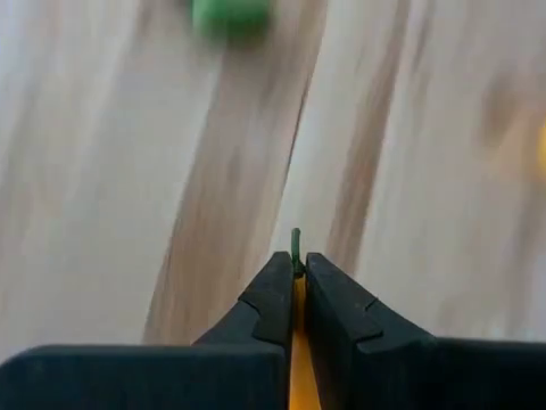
Find the distance between pixel <451, 312> and the camera.
a: 31.2 centimeters
b: 11.2 centimeters
c: 18.7 centimeters
d: 52.3 centimeters
c: 18.7 centimeters
Find the distance between pixel <439, 221> and the camera.
a: 19.1 centimeters
b: 36.7 centimeters
a: 19.1 centimeters
Find the distance between pixel <151, 301> and the camera.
a: 3.2 centimeters
b: 7.1 centimeters
c: 15.5 centimeters
c: 15.5 centimeters
Find the distance between pixel <239, 203> and the camera.
a: 16.9 centimeters
b: 38.7 centimeters
c: 25.6 centimeters
d: 11.2 centimeters
a: 16.9 centimeters
Find the distance between pixel <141, 281> and the camera.
a: 15.5 centimeters
b: 9.7 centimeters
c: 24.8 centimeters
a: 15.5 centimeters
Find the distance between pixel <507, 219> and the camera.
a: 9.7 centimeters
b: 20.1 centimeters
b: 20.1 centimeters
